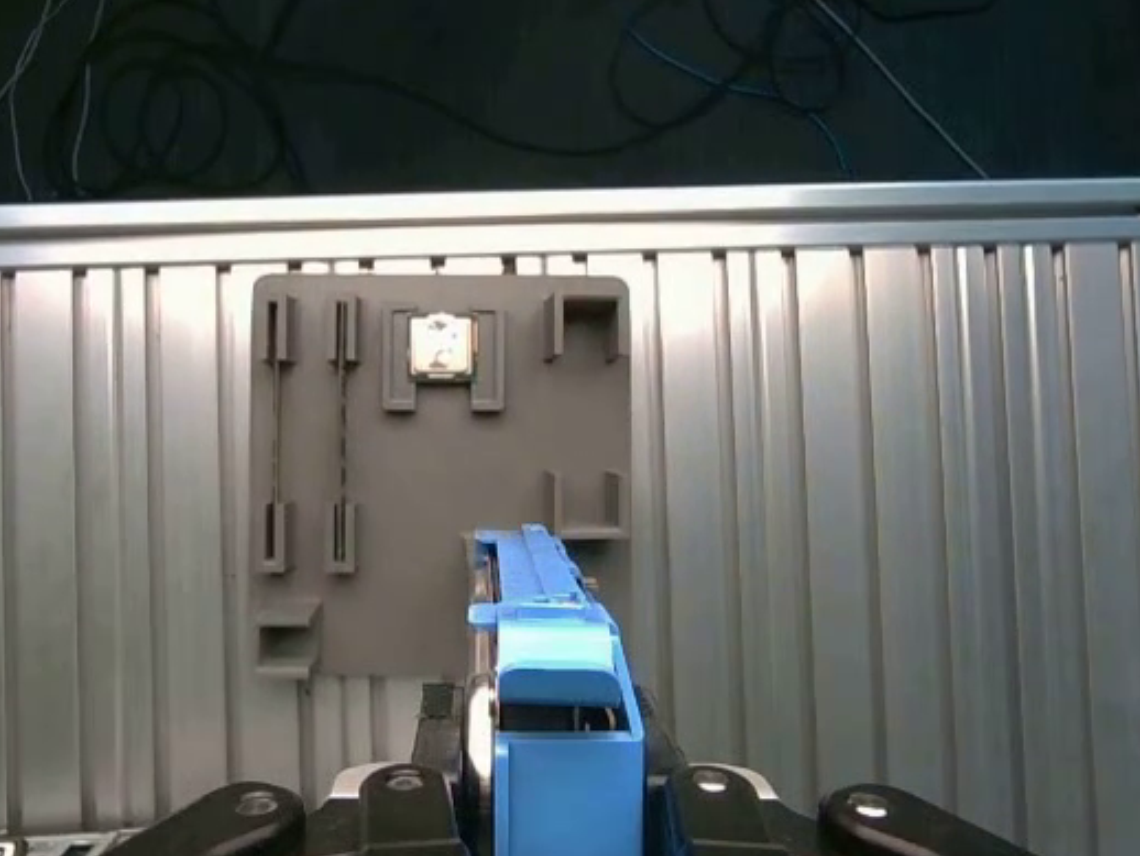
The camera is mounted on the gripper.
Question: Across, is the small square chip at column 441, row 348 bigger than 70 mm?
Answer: no

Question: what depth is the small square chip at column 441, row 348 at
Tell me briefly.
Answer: Somewhere near 464 mm.

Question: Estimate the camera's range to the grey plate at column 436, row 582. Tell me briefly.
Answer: 470 mm, roughly.

